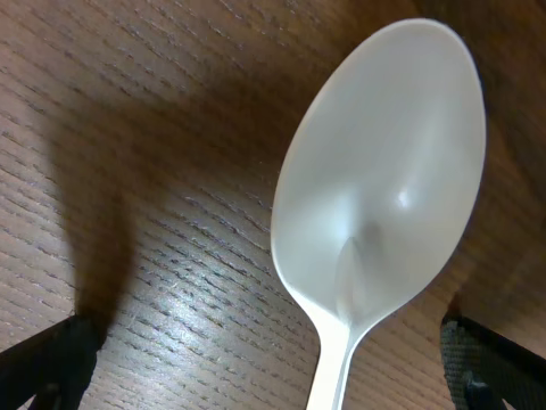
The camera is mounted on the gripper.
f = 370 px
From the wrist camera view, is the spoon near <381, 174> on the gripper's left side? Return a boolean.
False
